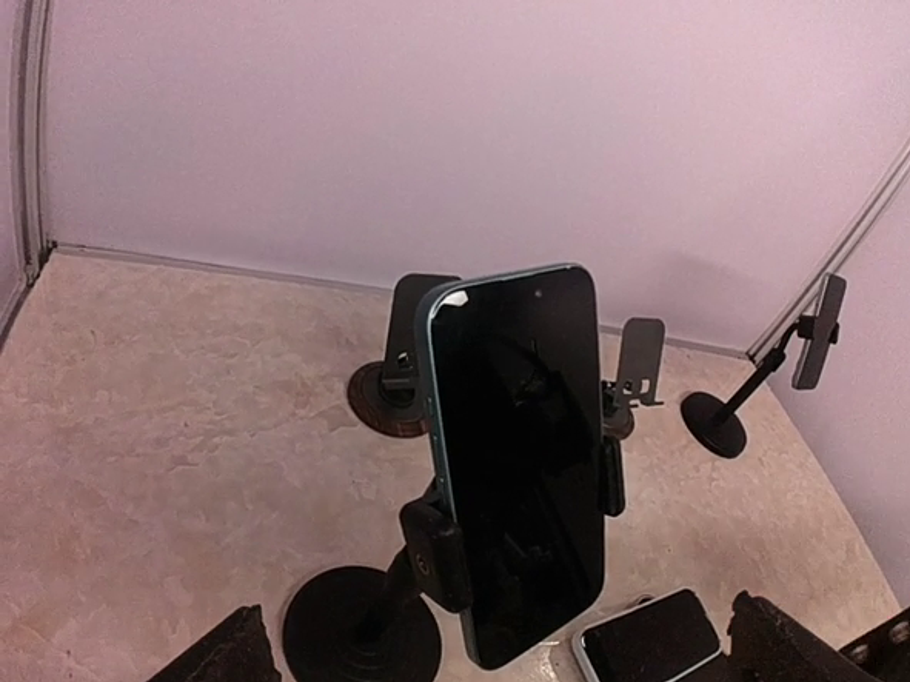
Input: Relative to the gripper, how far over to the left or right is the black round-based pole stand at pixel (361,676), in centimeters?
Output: left by 8.8 cm
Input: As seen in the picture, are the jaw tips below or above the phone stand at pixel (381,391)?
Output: below
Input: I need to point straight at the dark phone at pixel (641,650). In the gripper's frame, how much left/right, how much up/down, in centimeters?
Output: right by 12.1 cm and down by 29.6 cm
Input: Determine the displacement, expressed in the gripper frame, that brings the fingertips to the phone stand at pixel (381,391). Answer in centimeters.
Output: left by 10.6 cm, down by 15.4 cm and forward by 38.5 cm
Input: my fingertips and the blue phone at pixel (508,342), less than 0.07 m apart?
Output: no
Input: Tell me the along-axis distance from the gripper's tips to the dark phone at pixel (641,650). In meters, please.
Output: ~0.193 m
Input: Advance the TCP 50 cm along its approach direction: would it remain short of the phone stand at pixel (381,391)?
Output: no
